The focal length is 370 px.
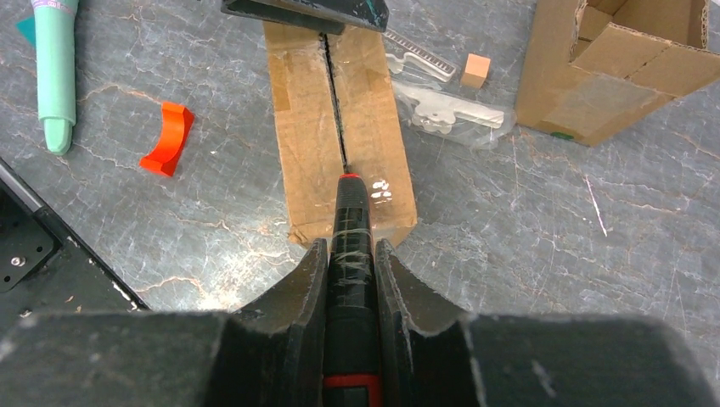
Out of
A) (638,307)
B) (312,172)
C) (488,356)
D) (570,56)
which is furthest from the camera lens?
(638,307)

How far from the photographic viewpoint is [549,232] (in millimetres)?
386

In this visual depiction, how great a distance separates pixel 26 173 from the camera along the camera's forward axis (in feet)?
1.321

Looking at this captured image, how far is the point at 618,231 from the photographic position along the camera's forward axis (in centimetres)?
38.6

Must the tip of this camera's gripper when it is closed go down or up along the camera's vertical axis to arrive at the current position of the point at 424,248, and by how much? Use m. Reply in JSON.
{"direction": "down", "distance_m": 0.028}

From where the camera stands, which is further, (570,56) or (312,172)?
(570,56)

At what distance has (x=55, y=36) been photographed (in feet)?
1.333

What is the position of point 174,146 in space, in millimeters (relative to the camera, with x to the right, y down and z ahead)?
(-201, -64, 400)

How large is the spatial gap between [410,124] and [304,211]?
230 mm

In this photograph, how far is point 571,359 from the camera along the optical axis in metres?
0.032

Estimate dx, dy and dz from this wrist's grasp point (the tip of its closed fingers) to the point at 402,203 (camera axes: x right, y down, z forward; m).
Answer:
(0.028, -0.017, 0.076)

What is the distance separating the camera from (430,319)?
72 mm

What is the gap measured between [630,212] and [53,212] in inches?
24.43

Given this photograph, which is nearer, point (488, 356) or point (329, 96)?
point (488, 356)

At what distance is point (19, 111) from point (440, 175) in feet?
1.590

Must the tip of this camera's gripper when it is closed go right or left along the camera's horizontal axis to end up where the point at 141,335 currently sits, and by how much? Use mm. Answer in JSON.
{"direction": "left", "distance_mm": 18}

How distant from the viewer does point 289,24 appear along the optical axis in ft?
0.784

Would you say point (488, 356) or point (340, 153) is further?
point (340, 153)

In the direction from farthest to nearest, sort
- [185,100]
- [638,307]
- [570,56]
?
[185,100] → [638,307] → [570,56]

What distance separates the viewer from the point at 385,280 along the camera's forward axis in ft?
0.333

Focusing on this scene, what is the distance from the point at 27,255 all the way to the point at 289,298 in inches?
16.97

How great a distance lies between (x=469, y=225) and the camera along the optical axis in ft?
1.272

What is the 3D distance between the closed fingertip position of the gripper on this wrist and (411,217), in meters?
0.082

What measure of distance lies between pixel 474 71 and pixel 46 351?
1.407ft

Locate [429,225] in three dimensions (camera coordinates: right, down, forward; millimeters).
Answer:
(75, 23, 388)

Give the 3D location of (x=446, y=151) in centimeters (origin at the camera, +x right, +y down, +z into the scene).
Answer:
(9.7, -5.9, 40.6)

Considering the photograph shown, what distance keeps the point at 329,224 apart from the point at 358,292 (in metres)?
0.107
